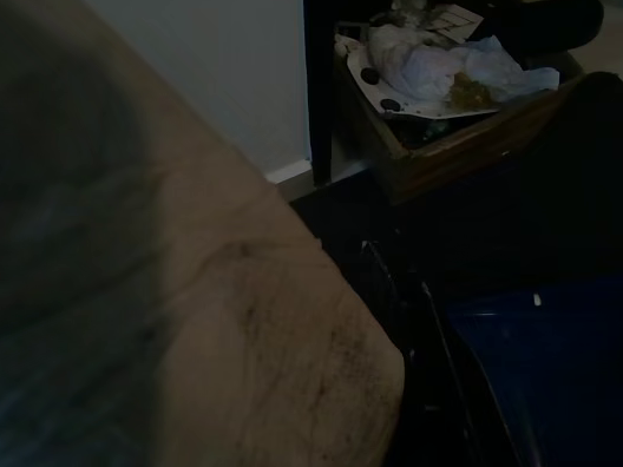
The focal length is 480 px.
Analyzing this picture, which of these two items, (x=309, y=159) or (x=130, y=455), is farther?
(x=309, y=159)

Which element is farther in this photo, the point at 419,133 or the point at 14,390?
the point at 419,133

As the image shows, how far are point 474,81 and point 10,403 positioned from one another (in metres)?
0.720

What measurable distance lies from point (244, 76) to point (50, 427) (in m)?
0.493

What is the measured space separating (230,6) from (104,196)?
400 millimetres

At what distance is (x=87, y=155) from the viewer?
77mm

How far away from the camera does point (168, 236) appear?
78mm

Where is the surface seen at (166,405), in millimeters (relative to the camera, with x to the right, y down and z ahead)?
(-21, 24, 69)

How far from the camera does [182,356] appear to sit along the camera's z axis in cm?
7.2

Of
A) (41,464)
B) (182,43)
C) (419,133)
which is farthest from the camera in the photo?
(419,133)

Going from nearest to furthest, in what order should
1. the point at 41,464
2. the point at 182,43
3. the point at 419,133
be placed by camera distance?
the point at 41,464 < the point at 182,43 < the point at 419,133

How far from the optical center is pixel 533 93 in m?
0.688

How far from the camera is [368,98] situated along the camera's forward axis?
678mm

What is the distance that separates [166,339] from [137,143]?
3.3 centimetres

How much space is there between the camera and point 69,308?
6.8 cm

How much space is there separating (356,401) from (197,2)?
412 millimetres

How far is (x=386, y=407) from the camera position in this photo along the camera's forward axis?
7.2 centimetres

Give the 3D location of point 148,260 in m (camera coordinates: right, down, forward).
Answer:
(-0.025, 0.004, 0.074)

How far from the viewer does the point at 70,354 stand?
0.215 ft

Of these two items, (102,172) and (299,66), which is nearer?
(102,172)

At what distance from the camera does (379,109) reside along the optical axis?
67.2cm

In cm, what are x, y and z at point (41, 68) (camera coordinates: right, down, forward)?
(-4.6, -2.8, 8.1)
